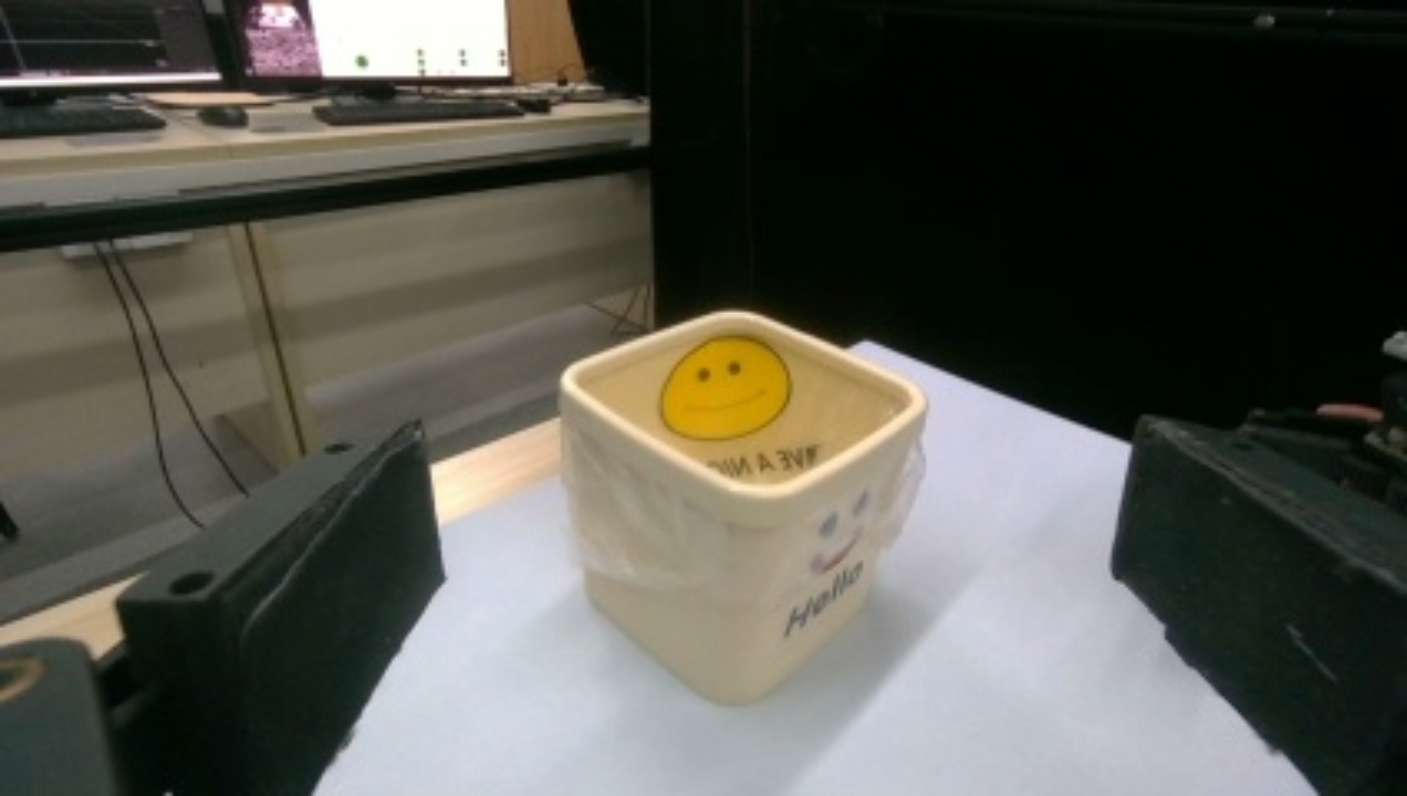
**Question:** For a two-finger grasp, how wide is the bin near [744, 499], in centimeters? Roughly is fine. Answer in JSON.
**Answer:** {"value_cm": 20}

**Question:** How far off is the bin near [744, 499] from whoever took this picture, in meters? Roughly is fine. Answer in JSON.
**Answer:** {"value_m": 0.30}

